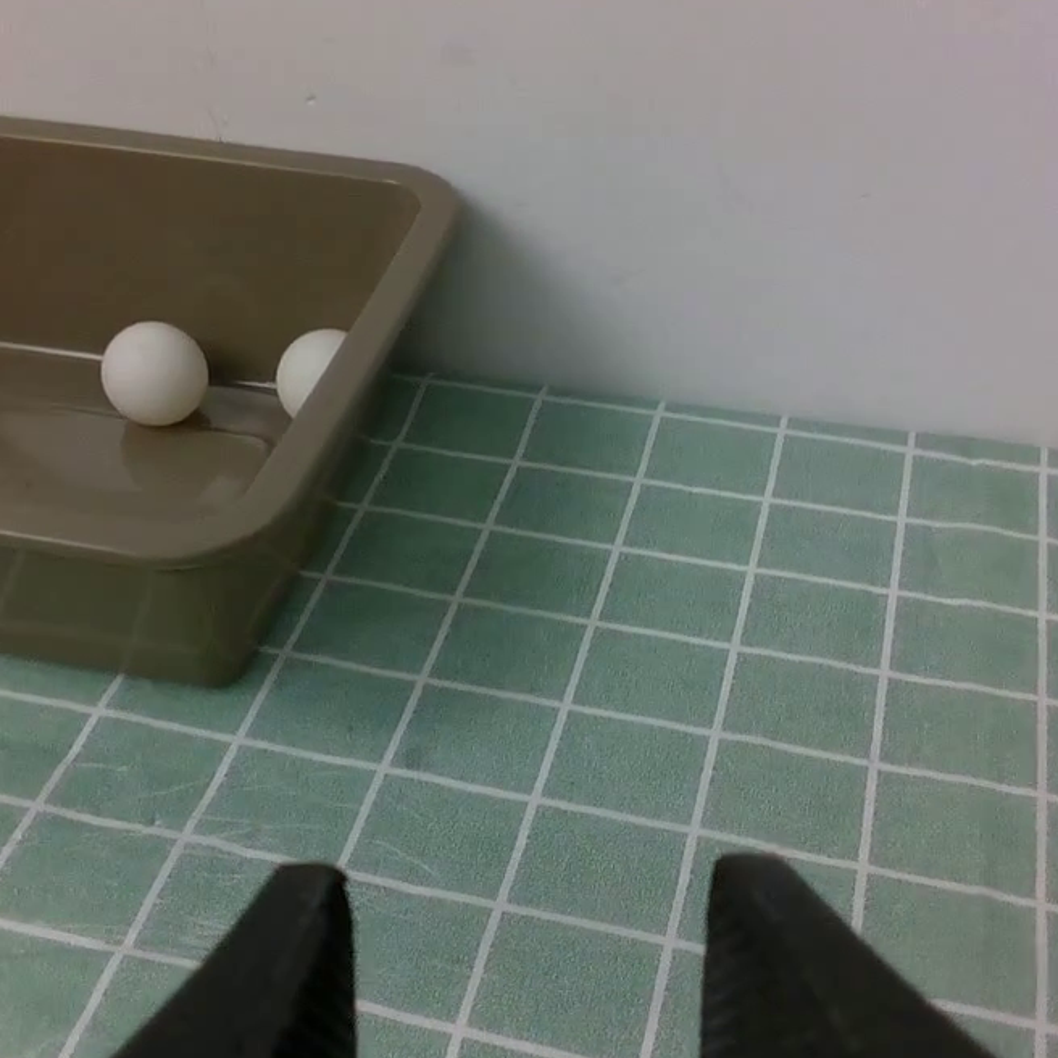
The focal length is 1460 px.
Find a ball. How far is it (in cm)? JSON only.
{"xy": [154, 366], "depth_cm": 56.1}
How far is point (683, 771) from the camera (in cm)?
45.1
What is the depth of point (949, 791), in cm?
44.2
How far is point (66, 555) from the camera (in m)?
0.40
